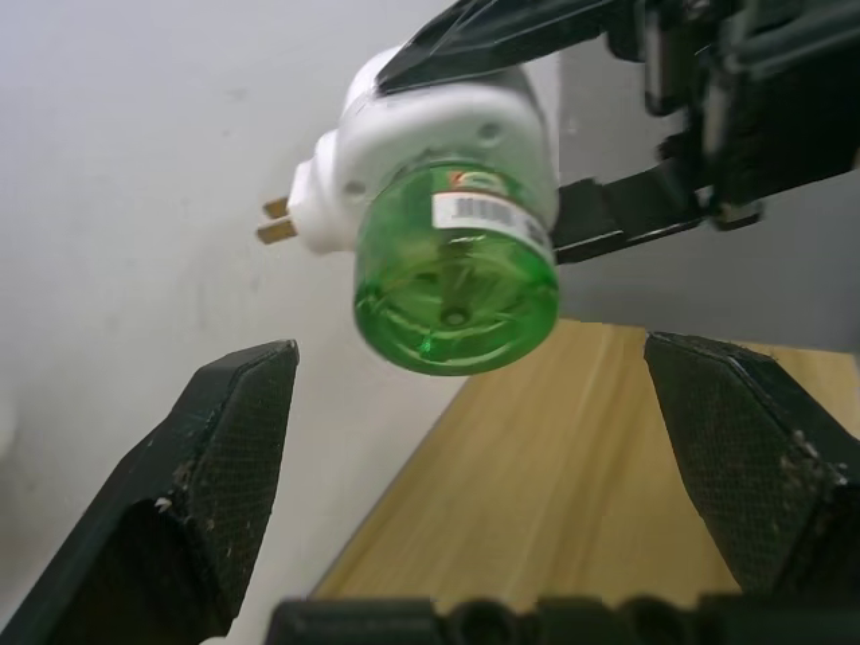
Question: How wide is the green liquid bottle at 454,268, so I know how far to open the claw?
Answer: about 1.6 inches

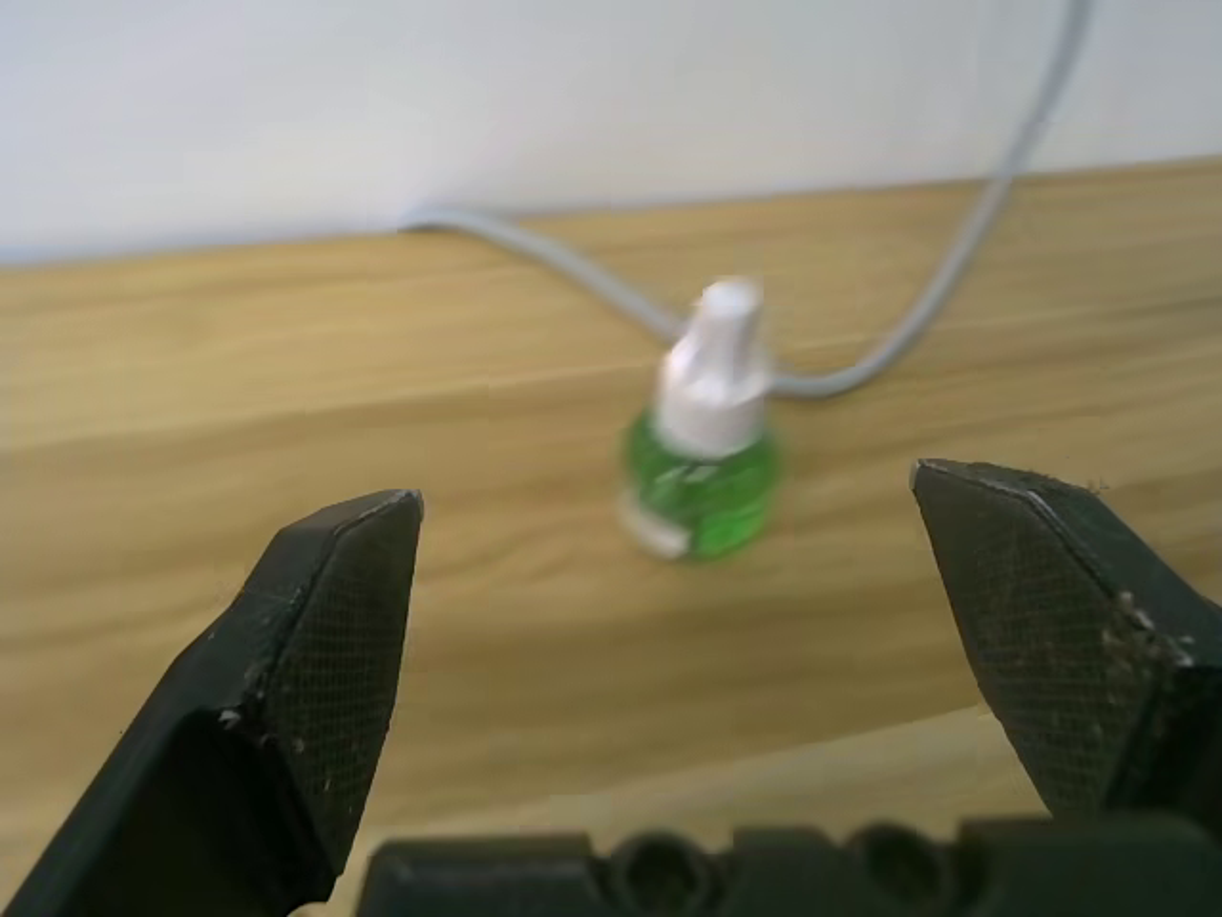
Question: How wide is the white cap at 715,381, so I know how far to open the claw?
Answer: about 1.0 inches

